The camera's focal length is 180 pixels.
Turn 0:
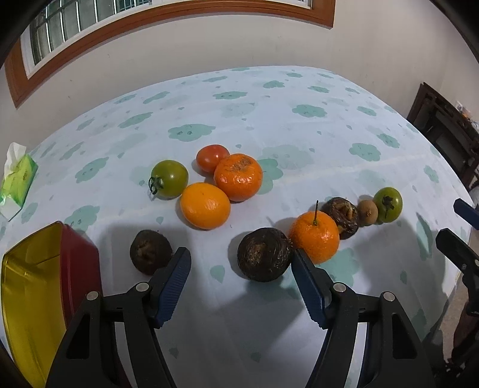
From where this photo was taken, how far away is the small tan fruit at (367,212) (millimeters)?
139
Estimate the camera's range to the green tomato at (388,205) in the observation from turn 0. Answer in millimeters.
133
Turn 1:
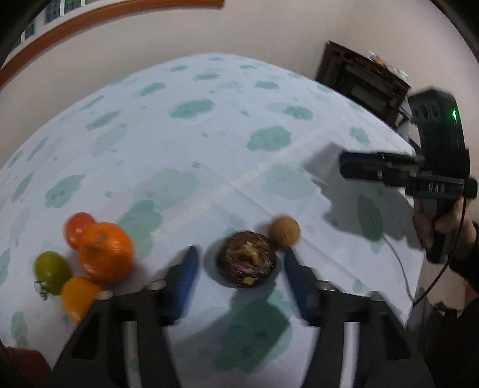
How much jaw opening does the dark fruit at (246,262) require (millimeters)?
36
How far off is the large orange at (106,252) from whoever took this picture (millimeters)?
87
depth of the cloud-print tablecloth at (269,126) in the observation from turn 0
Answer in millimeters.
245
